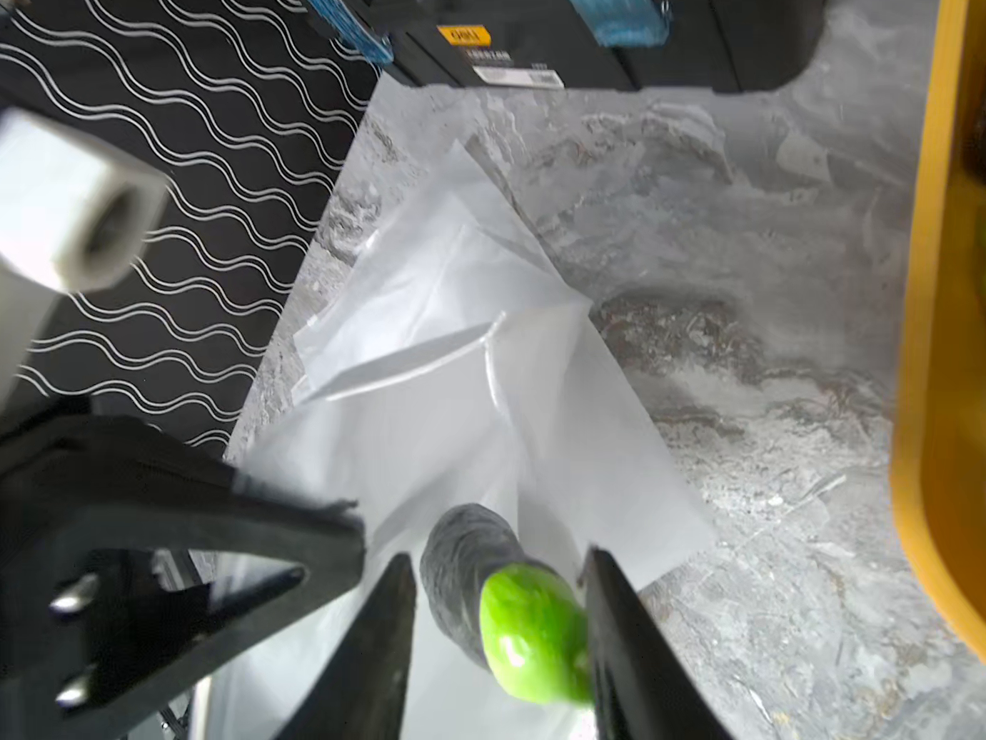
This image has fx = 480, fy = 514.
how far left or right do the fingers have to go to be in line with the eggplant seen at <533, 628> Right by 0.5 cm.
